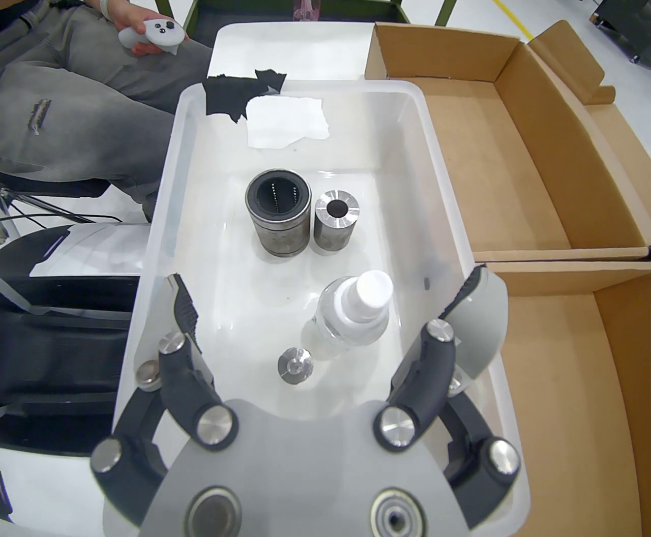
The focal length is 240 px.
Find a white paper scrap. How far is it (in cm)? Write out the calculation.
Pixel: (287, 122)
Opposite edges: (246, 123), (325, 120)
Size in pixels = √((325 - 246)² + (123 - 120)²) = 79 px
Actual size ≈ 7.3 cm
Distance = focal length · actual size / size in pixels = 240 · 7.3 / 79 = 22.2 cm
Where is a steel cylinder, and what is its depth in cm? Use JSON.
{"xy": [335, 220], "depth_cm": 20.4}
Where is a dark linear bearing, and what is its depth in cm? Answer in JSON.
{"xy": [278, 218], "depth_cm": 18.2}
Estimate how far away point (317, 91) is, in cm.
19.8
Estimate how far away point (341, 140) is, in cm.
24.5
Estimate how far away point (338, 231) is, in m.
0.207
